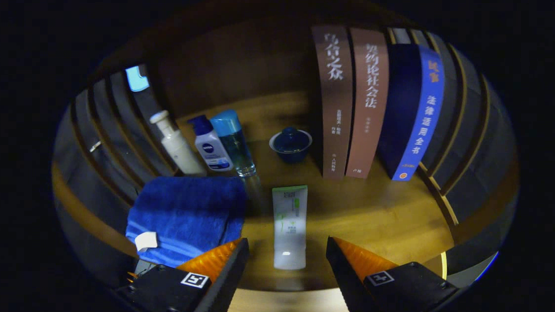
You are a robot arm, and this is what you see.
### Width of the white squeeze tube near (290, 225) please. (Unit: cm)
It measures about 4.2 cm.

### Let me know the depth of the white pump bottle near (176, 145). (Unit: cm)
I'd say 22.7 cm.

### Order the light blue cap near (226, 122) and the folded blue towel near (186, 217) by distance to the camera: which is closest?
Should be the folded blue towel.

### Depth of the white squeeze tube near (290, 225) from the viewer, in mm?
Somewhere near 205 mm.

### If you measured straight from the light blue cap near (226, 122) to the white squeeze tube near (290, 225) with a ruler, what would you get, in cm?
Approximately 18.3 cm.

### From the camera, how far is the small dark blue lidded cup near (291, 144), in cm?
It's about 26.7 cm away.

